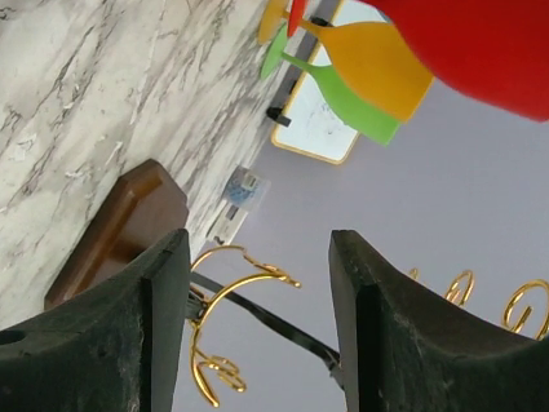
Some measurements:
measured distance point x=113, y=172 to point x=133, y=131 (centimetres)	2.9
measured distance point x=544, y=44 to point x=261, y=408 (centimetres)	70.6
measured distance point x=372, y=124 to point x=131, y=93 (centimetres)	33.0
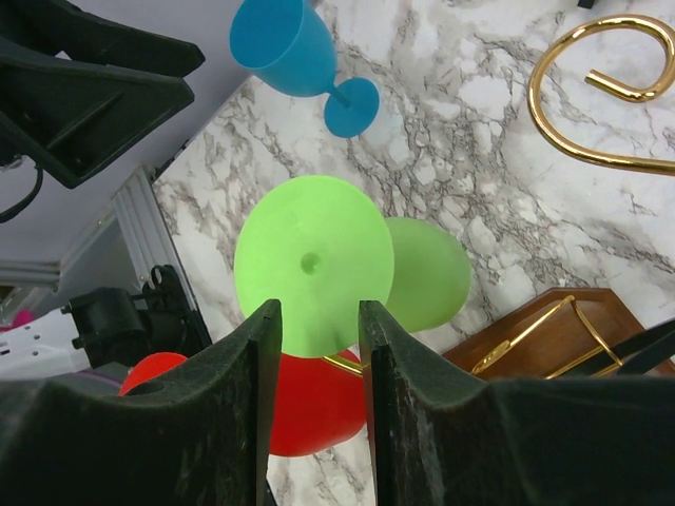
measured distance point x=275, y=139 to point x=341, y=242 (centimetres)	43.9
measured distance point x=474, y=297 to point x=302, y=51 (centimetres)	27.5
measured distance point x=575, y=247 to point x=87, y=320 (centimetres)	51.4
